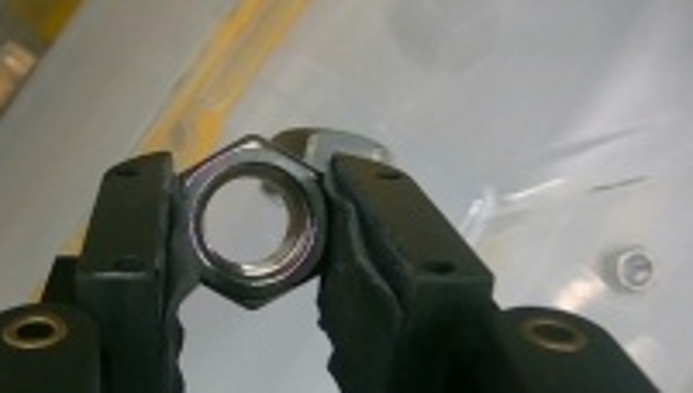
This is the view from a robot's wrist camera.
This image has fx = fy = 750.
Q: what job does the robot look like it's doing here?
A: Picking up hex nuts
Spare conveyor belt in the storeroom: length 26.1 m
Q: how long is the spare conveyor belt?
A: 26.1 m
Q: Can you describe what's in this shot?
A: A black two-jaw gripper holds a metal hex nut above a pale, shiny surface, with other metal hardware lying behind it and a yellow strip running off to the upper left.
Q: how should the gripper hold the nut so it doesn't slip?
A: Grip it squarely across two opposite flats with steady, moderate pressure.
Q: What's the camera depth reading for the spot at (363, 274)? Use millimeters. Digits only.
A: 94
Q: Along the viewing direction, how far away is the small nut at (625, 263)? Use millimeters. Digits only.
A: 402
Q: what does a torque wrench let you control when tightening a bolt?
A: The tightening torque applied
